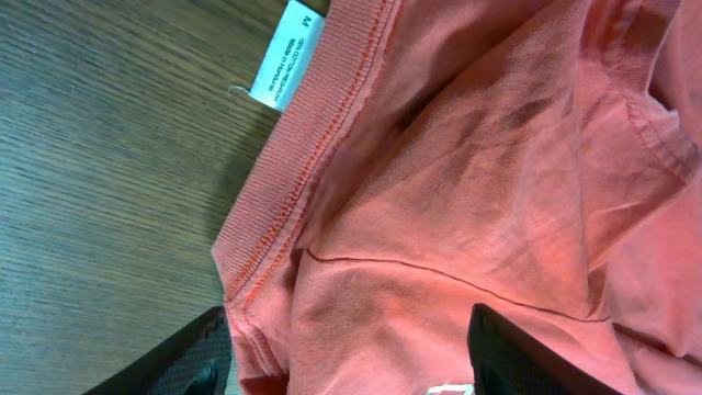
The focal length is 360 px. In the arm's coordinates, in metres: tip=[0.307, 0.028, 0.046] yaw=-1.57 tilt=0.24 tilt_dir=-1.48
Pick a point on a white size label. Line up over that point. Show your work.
White size label: at (287, 54)
Spot straight below the gripper: (320, 231)
Offset right in the picture ≈ -0.008 m
Offset up in the picture ≈ 0.064 m
Picture right, in the arm's axes = (cos(yaw), sin(yaw)) = (cos(-1.57), sin(-1.57)) = (0.001, -1.000)
Picture up, in the arm's axes = (-sin(yaw), cos(yaw)) = (1.000, 0.001)
Move = offset right × picture right + offset up × picture up = -0.008 × (0.001, -1.000) + 0.064 × (1.000, 0.001) = (0.064, 0.008) m
Target = tip + move = (0.307, 0.028) + (0.064, 0.008) = (0.371, 0.036) m
Length of the move = √(0.064² + 0.008²) = 0.064 m
Lined up before moving (within 0.02 m)? 0.064 ≥ 0.02, so no
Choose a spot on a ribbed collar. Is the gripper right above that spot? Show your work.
Ribbed collar: at (296, 175)
Spot straight below the gripper: (320, 231)
Offset right in the picture ≈ -0.008 m
Offset up in the picture ≈ 0.022 m
Picture right, in the arm's axes = (cos(yaw), sin(yaw)) = (cos(-1.57), sin(-1.57)) = (0.001, -1.000)
Picture up, in the arm's axes = (-sin(yaw), cos(yaw)) = (1.000, 0.001)
Move = offset right × picture right + offset up × picture up = -0.008 × (0.001, -1.000) + 0.022 × (1.000, 0.001) = (0.022, 0.008) m
Target = tip + move = (0.307, 0.028) + (0.022, 0.008) = (0.329, 0.036) m
Length of the move = √(0.022² + 0.008²) = 0.023 m
Lined up (within 0.02 m)? 0.023 ≥ 0.02, so no
